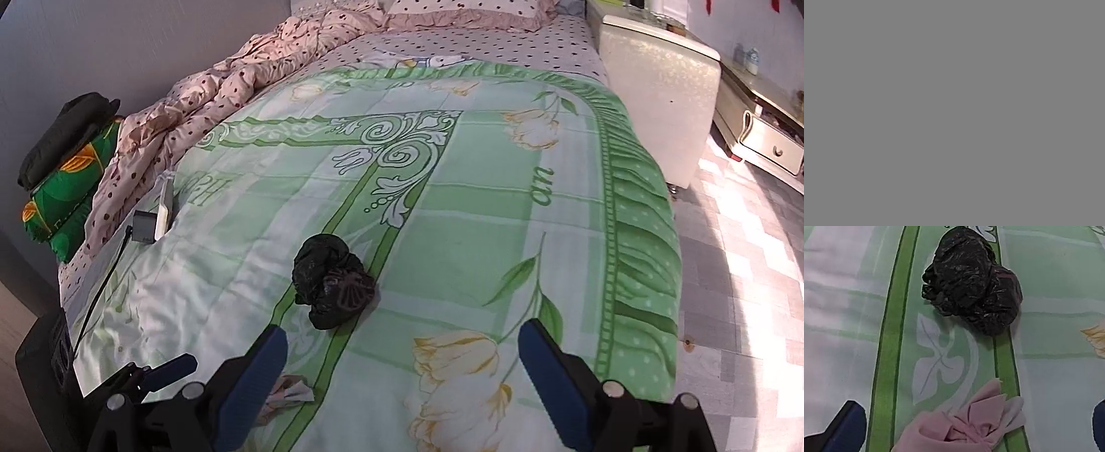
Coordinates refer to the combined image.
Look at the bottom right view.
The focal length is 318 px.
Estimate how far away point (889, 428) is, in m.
0.177
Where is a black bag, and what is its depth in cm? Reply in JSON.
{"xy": [973, 286], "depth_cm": 21.7}
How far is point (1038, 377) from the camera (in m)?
0.226
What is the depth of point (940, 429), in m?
0.141
